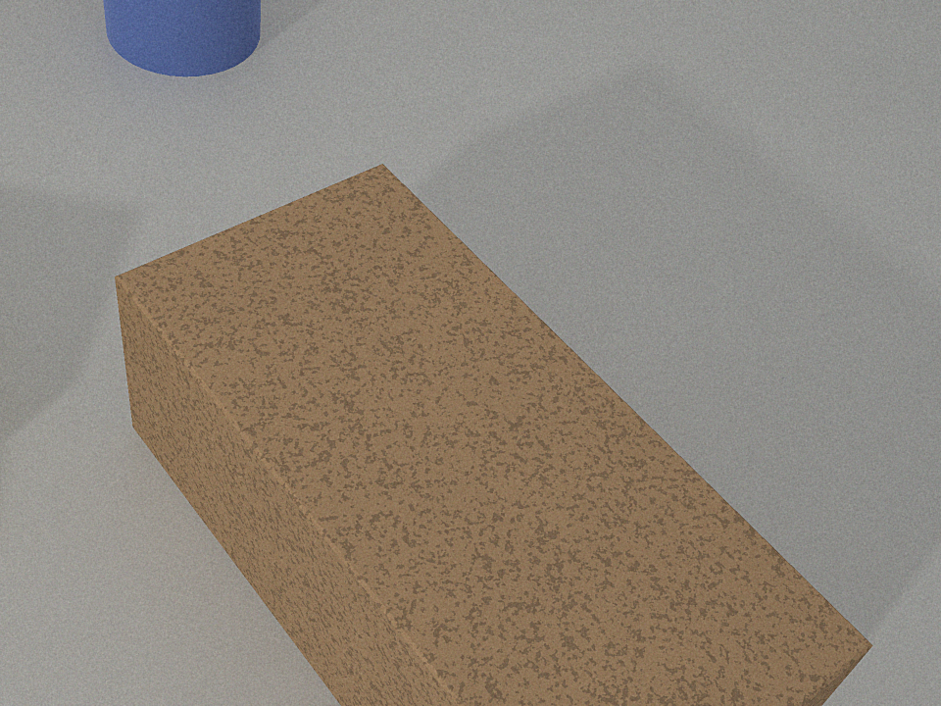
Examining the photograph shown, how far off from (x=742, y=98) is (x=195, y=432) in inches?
11.68

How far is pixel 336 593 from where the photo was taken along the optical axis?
28.2 cm

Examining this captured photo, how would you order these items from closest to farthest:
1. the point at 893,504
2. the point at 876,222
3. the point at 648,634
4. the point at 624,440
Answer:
the point at 648,634 → the point at 624,440 → the point at 893,504 → the point at 876,222

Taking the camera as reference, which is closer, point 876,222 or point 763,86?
point 876,222

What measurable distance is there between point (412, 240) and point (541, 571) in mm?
105

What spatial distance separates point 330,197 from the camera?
0.342 meters

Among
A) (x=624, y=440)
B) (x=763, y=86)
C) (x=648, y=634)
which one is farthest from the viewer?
(x=763, y=86)

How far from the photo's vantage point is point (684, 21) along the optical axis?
541mm

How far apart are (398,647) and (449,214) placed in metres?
0.210

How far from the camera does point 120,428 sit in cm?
36.3

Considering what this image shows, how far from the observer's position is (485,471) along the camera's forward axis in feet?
0.951

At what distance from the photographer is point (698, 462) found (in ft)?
1.263

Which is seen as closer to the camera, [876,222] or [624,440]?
[624,440]

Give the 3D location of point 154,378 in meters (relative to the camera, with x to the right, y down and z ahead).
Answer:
(-0.084, 0.007, 0.324)

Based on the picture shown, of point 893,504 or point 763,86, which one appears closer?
point 893,504

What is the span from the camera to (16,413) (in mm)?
362

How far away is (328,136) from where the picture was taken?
1.507ft

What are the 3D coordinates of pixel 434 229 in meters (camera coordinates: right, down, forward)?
(-0.010, -0.034, 0.340)

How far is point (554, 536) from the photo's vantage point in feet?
0.922

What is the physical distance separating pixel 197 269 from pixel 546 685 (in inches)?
5.53

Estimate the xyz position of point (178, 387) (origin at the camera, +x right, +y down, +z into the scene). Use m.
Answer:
(-0.074, 0.009, 0.311)

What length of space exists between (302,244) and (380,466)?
0.074 m

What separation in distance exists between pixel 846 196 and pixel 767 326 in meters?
0.085
